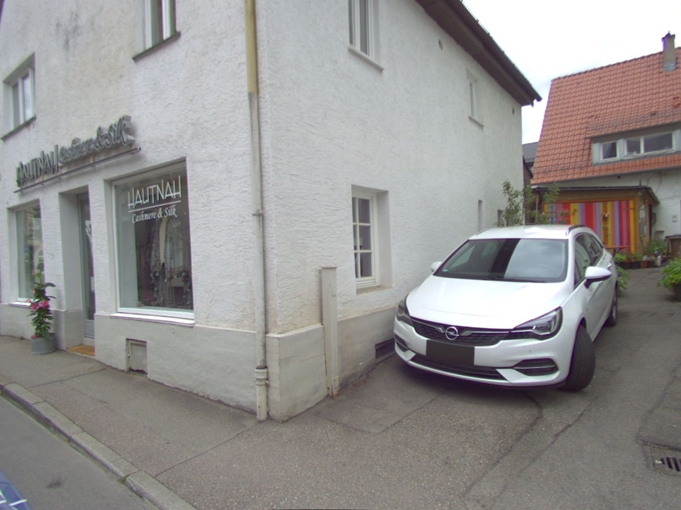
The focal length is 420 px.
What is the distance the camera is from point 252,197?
3732 millimetres

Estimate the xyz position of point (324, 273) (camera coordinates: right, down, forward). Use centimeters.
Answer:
(-15, 17, 396)

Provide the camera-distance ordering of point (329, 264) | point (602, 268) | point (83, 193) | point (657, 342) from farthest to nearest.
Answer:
point (83, 193), point (657, 342), point (602, 268), point (329, 264)

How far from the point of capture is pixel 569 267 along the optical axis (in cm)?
438

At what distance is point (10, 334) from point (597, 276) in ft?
29.6

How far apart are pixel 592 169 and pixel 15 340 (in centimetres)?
1981

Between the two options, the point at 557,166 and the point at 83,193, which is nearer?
the point at 83,193

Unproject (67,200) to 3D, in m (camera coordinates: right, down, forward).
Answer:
(-4.05, -0.79, 6.11)

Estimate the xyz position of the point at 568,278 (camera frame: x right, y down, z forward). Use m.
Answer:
(2.23, 0.22, 4.27)

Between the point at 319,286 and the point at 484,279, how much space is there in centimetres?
173

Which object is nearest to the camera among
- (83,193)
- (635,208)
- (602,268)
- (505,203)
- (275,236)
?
(275,236)

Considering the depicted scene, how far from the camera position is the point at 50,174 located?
6.06m

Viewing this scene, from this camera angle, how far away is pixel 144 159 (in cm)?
459

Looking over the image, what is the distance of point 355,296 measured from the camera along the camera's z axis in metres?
4.50

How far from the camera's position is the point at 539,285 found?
410cm

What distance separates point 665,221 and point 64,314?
19578 millimetres

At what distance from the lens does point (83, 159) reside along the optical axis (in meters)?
5.40

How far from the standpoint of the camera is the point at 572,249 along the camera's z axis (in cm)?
471

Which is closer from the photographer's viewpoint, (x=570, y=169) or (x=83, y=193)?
(x=83, y=193)

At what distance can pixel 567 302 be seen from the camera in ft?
12.6

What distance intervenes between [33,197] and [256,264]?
5129 millimetres

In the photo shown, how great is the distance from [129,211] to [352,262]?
10.3ft

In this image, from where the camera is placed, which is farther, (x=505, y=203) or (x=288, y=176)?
(x=505, y=203)
